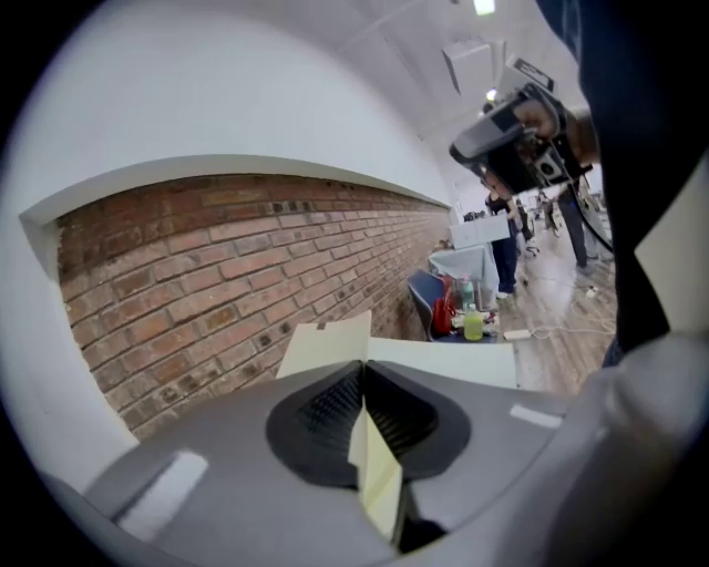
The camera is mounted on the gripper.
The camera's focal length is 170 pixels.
Q1. Depth reading at the point at (448, 370) in meters?
A1. 0.343 m

Q2. Please report the distance between the lens and the point at (384, 162). I need it in meters.
A2. 0.984 m

Q3. Find the distance between the point at (399, 230) and the camera. I need it in meters.
A3. 1.323 m

Q4. Which object lies further away from the lens, the point at (297, 239) or the point at (274, 349)?
A4. the point at (297, 239)

Q5. Check whether the distance from the camera to the point at (340, 205) exceeds 0.3 m. Return a boolean.
A5. true

Q6. How far do you reckon the point at (384, 162) is from the point at (465, 181) in meters?
A6. 4.374 m

